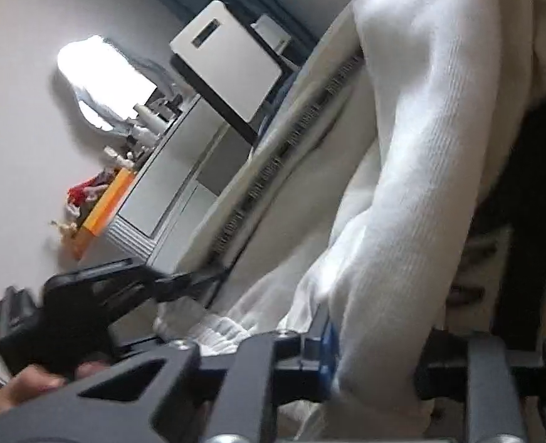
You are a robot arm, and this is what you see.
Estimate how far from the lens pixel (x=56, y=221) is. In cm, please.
165.7 cm
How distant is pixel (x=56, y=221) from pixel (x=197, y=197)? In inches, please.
25.4 in
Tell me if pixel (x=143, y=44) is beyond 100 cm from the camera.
Yes
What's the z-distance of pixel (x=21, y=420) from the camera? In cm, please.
6.3 cm
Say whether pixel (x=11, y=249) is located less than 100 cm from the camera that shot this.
No
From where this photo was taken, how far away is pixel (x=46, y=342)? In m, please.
0.297 m
